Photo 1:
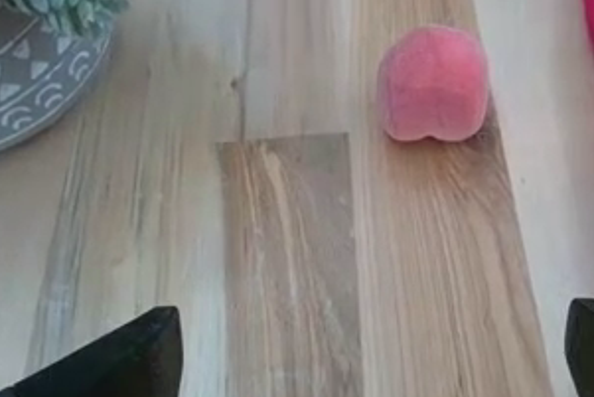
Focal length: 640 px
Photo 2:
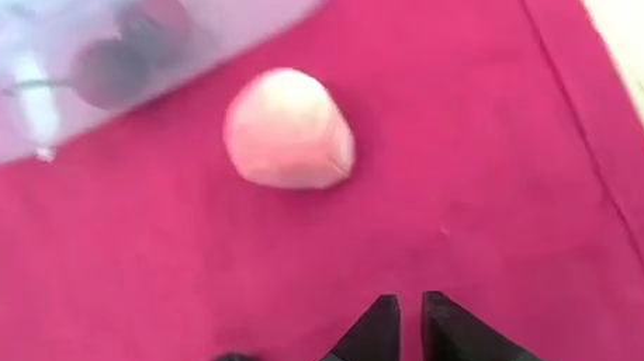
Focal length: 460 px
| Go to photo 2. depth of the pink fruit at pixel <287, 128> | 0.11 m |
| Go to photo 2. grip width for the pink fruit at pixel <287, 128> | 0.03 m |
